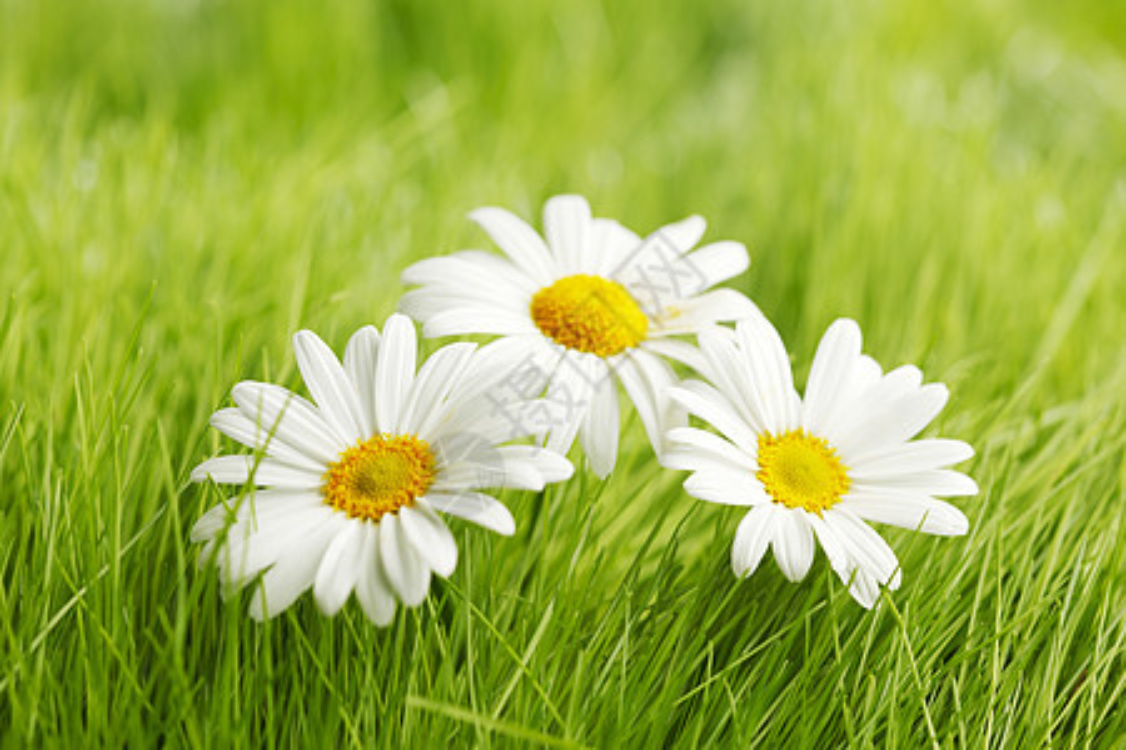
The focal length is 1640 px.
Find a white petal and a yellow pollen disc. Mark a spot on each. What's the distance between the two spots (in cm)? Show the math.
White petal: at (256, 473), depth ≈ 20.8 cm
Yellow pollen disc: at (589, 316), depth ≈ 23.1 cm
Gap in the image plane ≈ 4.7 cm
Depth gap = 23.1 − 20.8 = 2.3 cm
Total distance = √(gap in the image plane² + depth gap²) = √(4.7² + 2.3²) = 5.2 cm
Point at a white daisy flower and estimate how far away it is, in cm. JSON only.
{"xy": [364, 471], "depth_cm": 20.7}
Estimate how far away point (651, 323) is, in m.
0.238
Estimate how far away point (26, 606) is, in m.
0.222
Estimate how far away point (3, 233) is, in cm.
30.9
